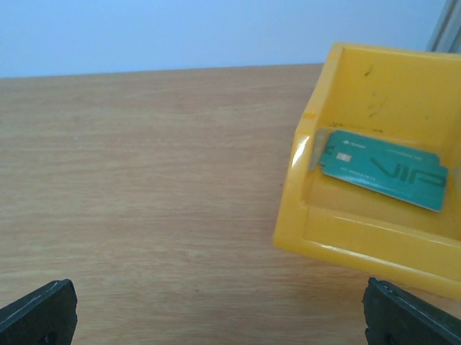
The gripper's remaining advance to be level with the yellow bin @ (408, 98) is 8 inches.
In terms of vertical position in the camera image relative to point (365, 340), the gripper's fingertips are further up.
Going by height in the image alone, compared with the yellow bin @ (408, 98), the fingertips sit lower.
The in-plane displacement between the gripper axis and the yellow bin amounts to 6 inches to the right and 1 inch up.
